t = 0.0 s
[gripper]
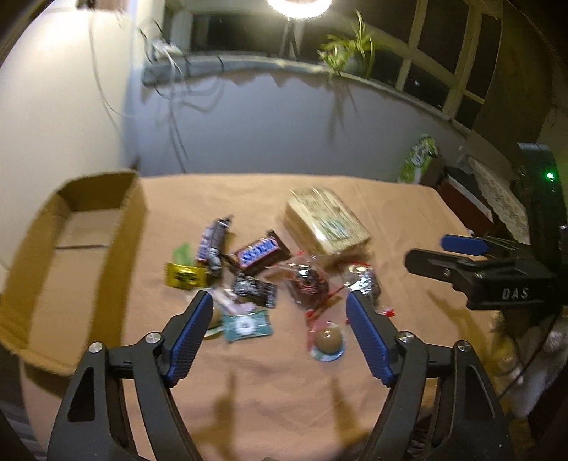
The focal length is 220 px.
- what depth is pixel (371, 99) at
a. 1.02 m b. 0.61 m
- b.
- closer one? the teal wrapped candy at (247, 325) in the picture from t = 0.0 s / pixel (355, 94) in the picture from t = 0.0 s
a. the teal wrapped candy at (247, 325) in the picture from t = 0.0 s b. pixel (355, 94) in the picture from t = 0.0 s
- a.
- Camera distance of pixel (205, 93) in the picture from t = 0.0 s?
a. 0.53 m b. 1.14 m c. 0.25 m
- a.
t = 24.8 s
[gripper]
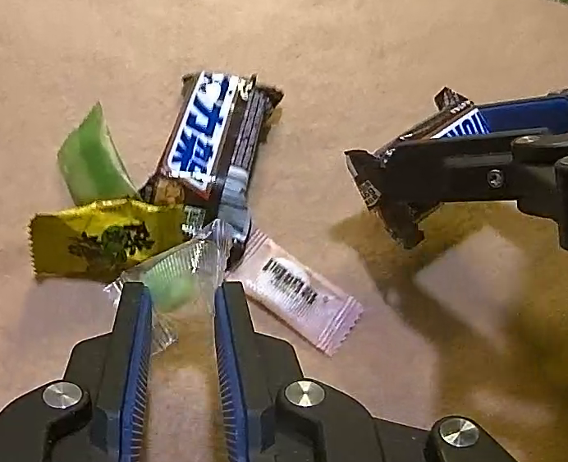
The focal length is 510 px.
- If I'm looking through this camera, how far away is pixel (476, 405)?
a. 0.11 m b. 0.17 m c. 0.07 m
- b.
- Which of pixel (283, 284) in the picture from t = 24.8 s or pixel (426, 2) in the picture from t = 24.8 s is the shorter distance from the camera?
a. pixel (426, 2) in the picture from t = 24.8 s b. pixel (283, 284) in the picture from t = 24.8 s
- b.
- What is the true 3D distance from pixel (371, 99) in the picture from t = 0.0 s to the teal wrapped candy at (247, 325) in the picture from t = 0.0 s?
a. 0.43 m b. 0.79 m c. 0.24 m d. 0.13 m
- b.
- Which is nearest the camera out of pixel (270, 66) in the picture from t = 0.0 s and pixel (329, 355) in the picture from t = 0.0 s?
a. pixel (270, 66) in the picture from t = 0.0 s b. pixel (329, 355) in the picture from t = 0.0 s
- b.
